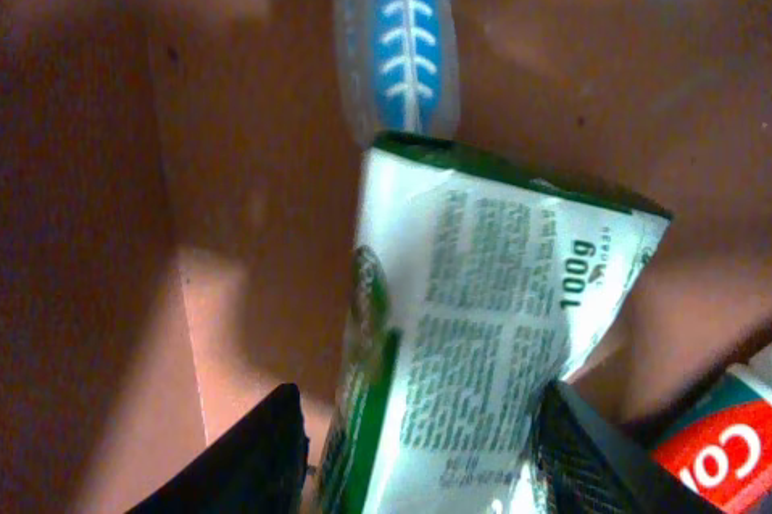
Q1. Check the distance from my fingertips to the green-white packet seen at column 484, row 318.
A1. 26 millimetres

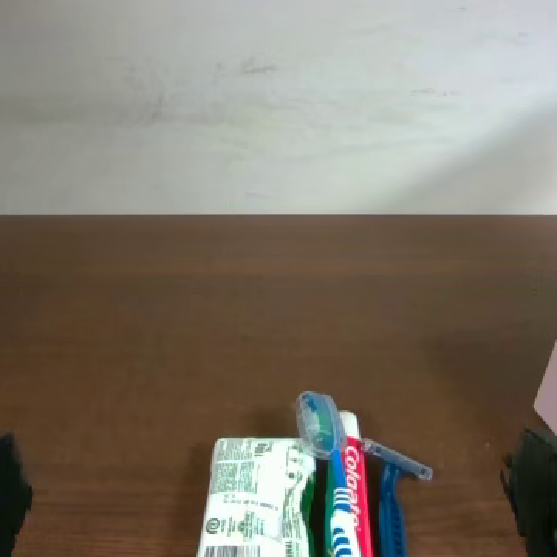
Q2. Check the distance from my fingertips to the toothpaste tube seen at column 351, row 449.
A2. 199 millimetres

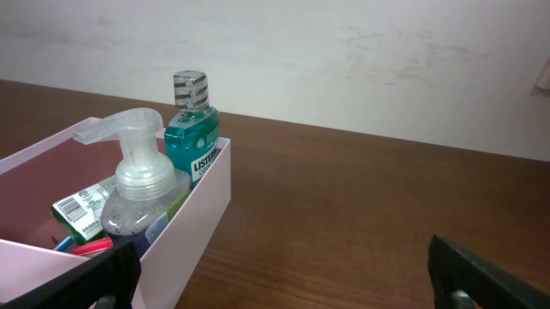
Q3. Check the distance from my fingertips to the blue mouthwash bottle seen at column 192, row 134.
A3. 195 millimetres

